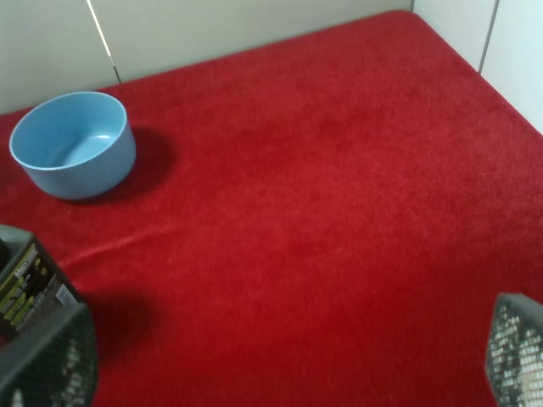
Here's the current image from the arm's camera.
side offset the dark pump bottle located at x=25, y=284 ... left: 173 mm
